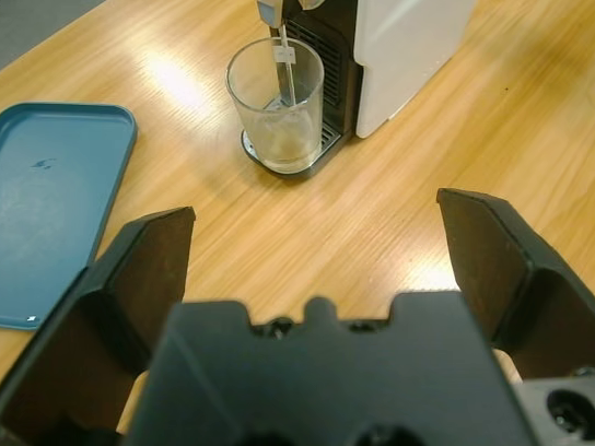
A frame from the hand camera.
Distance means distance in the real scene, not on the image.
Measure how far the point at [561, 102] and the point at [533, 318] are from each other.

around 39.0cm

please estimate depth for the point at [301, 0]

around 20.6cm

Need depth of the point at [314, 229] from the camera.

around 30.7cm

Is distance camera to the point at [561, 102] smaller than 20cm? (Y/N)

N

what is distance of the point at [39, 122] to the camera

around 37.9cm

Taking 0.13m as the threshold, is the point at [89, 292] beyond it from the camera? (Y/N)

N

